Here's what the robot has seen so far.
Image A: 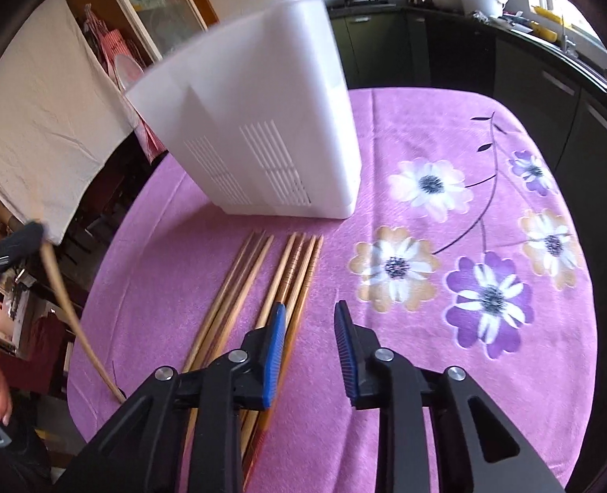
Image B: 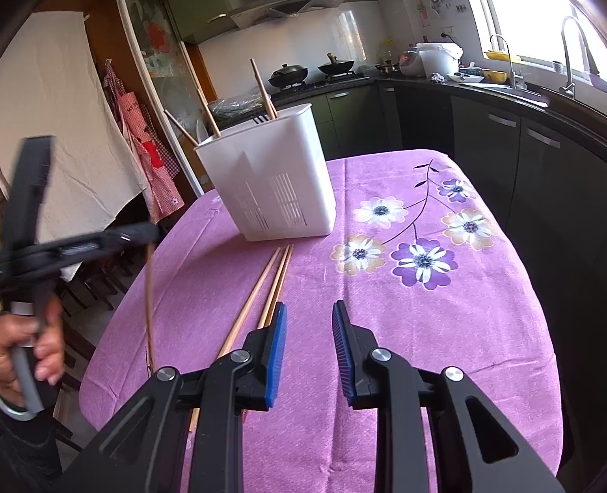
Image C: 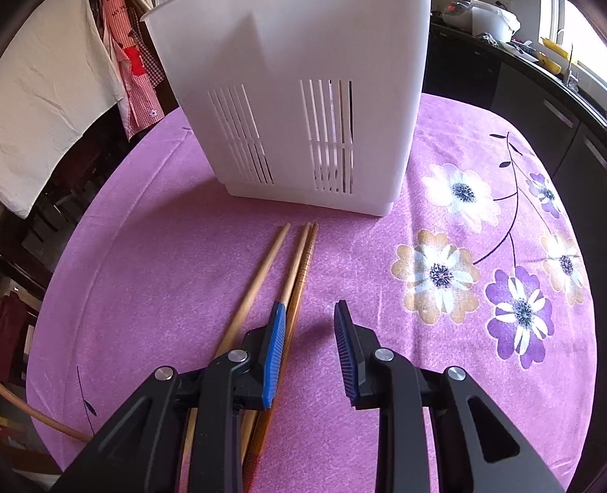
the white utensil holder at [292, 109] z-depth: 10.7cm
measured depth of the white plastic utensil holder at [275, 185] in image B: 27.1cm
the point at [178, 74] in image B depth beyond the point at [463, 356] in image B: 106.5cm
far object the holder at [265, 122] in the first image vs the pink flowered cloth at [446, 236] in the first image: the pink flowered cloth
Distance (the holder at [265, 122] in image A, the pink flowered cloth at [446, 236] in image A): 14.3cm
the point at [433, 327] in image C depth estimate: 11.8cm
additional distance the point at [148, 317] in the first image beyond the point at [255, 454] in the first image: 8.9cm
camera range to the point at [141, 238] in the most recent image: 18.6cm
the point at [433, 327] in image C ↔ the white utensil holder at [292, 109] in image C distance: 13.9cm
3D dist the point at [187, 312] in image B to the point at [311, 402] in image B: 20.0cm
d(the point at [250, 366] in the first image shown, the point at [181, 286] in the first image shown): 16.2cm
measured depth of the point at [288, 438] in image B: 14.3cm
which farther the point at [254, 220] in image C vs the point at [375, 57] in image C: the point at [254, 220] in image C
